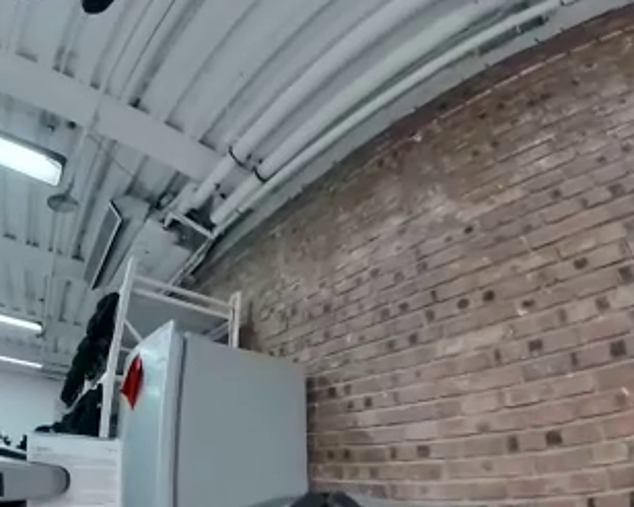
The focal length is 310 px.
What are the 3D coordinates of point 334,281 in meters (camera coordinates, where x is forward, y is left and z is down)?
(1.325, -0.074, 0.115)

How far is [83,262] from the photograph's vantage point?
292.5 centimetres

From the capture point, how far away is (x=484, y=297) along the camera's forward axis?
0.84m

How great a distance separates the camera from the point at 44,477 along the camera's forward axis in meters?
0.16

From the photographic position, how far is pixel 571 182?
78.7cm

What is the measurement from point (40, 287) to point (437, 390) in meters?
4.81

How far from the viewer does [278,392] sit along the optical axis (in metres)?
0.99

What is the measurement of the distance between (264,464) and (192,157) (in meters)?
1.83

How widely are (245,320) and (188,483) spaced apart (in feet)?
3.71

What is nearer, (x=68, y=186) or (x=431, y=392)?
(x=431, y=392)

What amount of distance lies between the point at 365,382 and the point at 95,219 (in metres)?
2.73

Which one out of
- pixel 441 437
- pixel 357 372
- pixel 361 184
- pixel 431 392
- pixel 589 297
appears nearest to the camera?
pixel 589 297

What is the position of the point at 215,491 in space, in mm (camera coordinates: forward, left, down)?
(664, 293, 636)

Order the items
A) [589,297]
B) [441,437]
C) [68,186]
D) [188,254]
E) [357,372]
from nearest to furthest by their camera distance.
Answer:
[589,297] → [441,437] → [357,372] → [68,186] → [188,254]

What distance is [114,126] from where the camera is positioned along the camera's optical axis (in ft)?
5.47

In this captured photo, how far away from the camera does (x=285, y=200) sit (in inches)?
76.61

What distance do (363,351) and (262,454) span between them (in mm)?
501

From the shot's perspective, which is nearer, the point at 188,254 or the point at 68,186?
the point at 68,186

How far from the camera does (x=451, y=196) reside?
1076 millimetres

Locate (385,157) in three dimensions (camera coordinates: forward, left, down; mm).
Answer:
(1426, -306, -440)

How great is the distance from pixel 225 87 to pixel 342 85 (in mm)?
690

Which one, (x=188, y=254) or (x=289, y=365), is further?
(x=188, y=254)

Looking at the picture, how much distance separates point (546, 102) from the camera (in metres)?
0.95
